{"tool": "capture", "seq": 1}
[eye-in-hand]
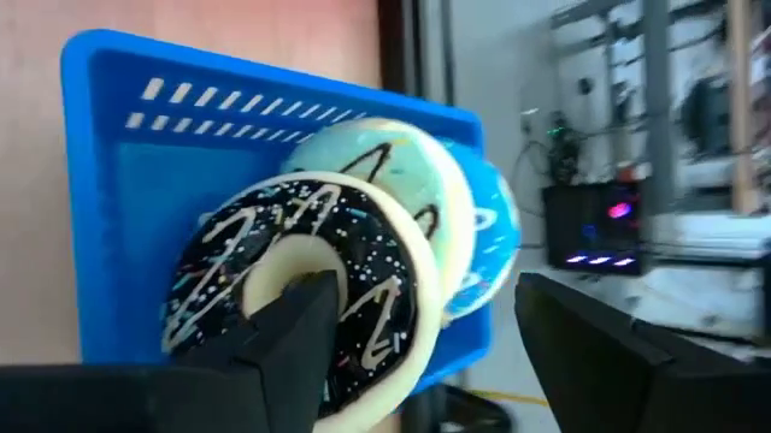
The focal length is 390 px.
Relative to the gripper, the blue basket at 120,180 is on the left.
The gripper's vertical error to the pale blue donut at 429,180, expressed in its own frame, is 0.9 inches up.
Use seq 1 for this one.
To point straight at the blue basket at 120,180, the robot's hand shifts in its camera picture up.
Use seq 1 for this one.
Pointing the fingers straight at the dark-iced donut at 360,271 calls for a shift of 0.7 inches left and 0.2 inches up.
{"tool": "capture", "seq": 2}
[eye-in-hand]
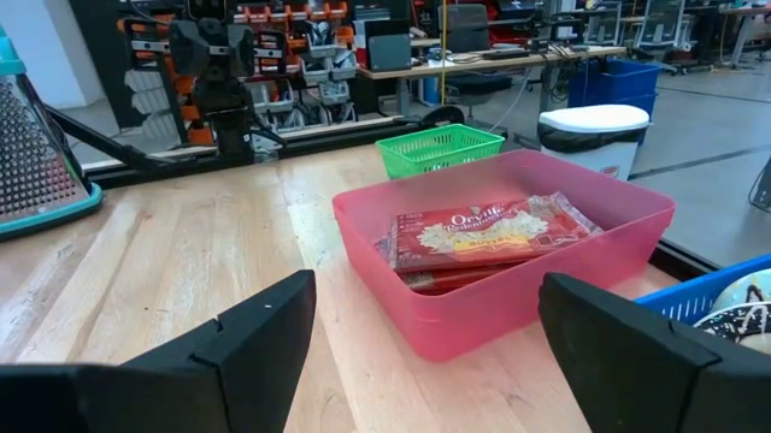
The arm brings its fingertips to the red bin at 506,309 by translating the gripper 2.9 inches right, 4.0 inches down and 5.5 inches forward.
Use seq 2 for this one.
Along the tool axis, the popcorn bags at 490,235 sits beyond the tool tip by 8.6 inches.
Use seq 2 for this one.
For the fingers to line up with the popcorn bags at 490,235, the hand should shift 3.1 inches right.
